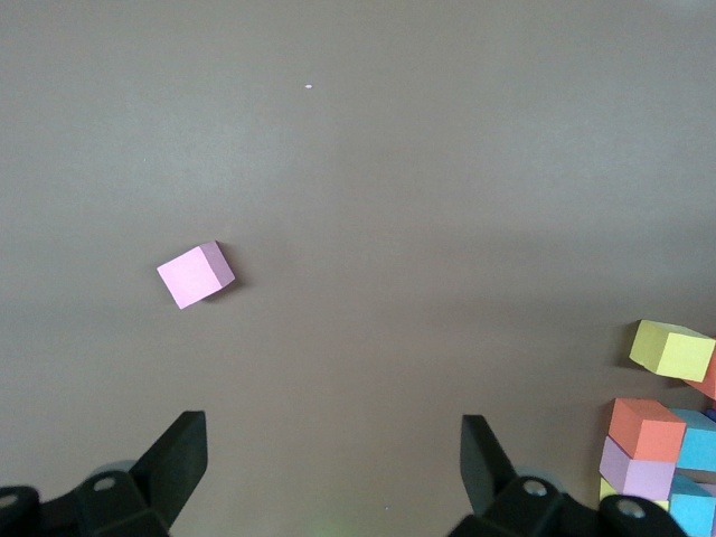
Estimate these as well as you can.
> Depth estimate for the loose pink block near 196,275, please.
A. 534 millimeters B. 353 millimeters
A
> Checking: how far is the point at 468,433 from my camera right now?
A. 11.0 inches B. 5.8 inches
B
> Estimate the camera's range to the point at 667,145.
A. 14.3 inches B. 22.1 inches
B
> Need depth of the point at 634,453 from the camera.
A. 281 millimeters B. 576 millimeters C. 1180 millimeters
B
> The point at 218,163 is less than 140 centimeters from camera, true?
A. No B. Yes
B
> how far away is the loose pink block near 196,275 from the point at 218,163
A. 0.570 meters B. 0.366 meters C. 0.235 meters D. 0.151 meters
D
